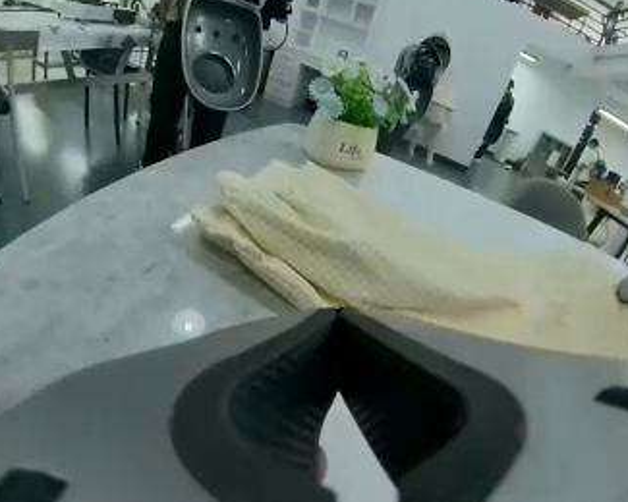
<question>I want to know how far the pants at (387,257) is from pixel (145,186). Answer in a sentence.</question>
<answer>The pants at (387,257) and pixel (145,186) sit about 25 centimeters from each other.</answer>
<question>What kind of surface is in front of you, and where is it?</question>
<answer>It is a pale, glossy, marbled tabletop in a large indoor room with other tables and chairs.</answer>
<question>I'm trying to tell which is farther from the camera, pixel (145,186) or pixel (431,306). Answer in a sentence.</question>
<answer>Given pixel (145,186) and pixel (431,306), the farther one from the lens is pixel (145,186).</answer>
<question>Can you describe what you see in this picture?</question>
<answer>A gripper is at the edge of a rumpled pale yellow cloth on a table, with a potted plant of small flowers behind it and people, chairs and other furniture in the background.</answer>
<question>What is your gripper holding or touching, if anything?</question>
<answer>Probably the edge of a pale yellow cloth</answer>
